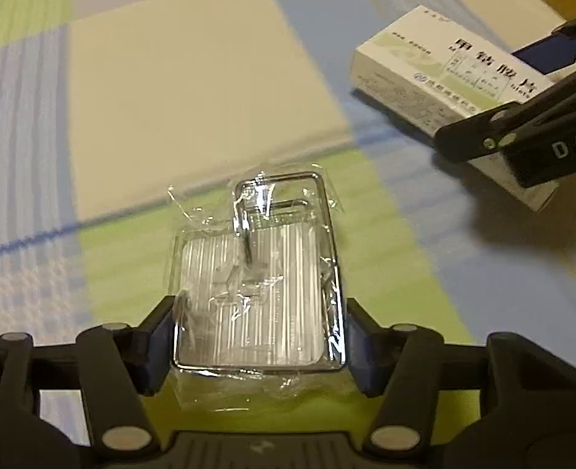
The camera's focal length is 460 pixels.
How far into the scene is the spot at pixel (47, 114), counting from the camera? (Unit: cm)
The camera is 23.1 centimeters from the spot at pixel (47, 114).
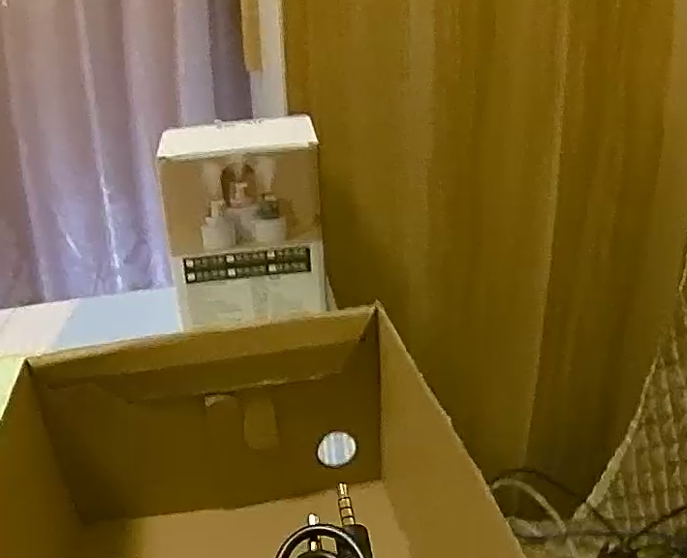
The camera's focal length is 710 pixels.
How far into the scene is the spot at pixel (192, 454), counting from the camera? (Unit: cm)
The camera is 42.6 centimeters from the spot at pixel (192, 454).
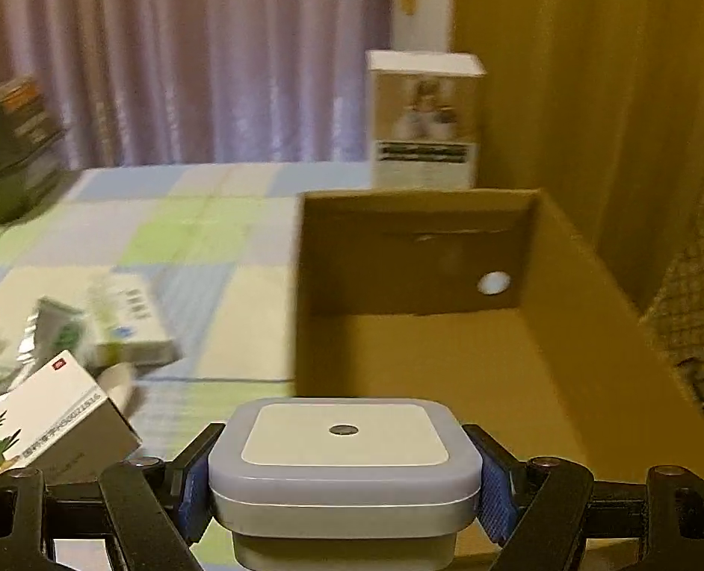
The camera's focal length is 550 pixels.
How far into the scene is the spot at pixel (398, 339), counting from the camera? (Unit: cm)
The camera is 49.7 centimeters from the spot at pixel (398, 339).
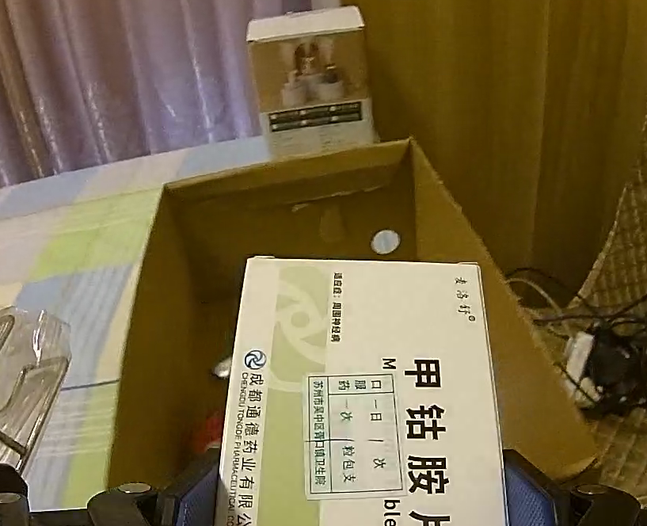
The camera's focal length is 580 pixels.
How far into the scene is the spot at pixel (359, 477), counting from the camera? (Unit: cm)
The camera is 12.1 centimeters from the spot at pixel (359, 477).
